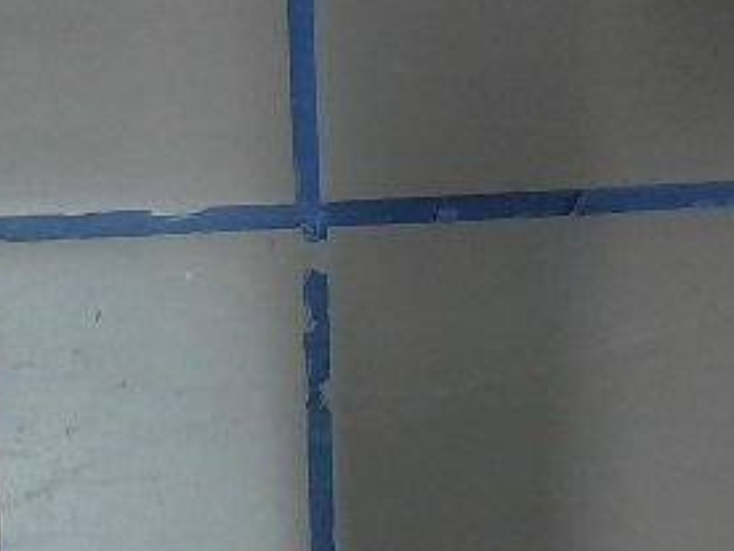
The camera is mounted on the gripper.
Checking: how far is point column 376, row 49 from my camera right now in cm?
47.9 centimetres
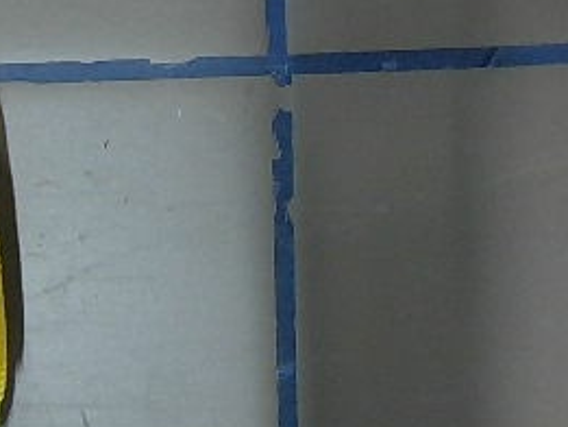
Checking: how far is point column 525, row 277 from my camera right now in cm?
51.6 centimetres
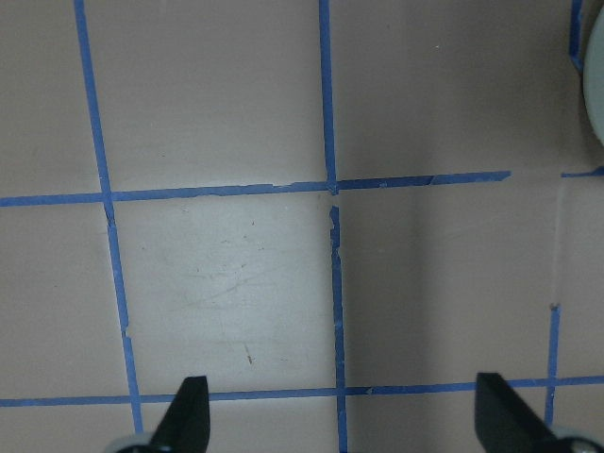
Checking: how far is point column 278, row 430 from my camera right now in cm?
51.2 centimetres
